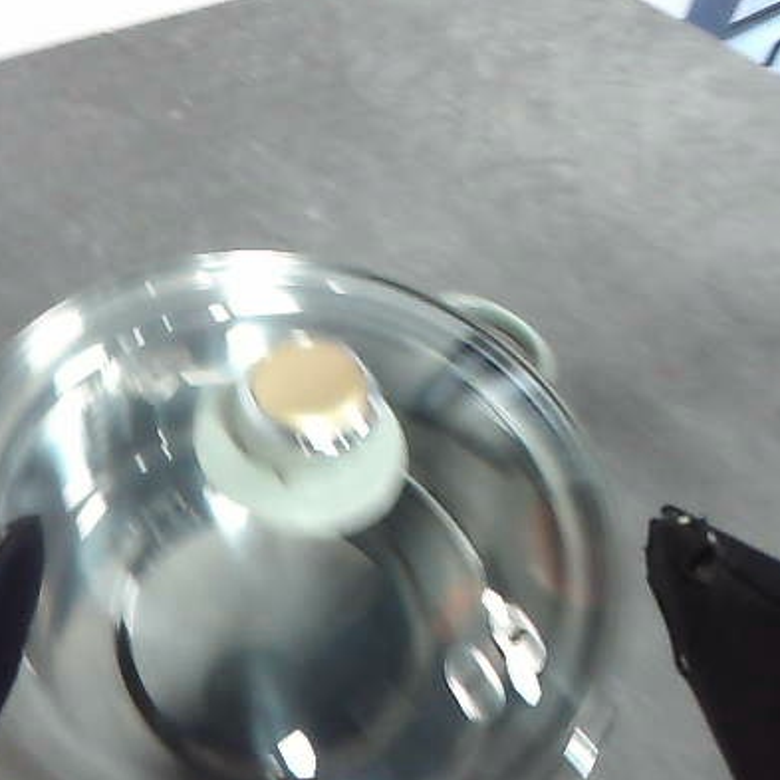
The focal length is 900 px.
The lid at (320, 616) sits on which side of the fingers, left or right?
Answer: Left.
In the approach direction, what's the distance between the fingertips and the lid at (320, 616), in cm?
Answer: 23.6 centimetres.
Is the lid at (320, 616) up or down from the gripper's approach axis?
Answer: Down.
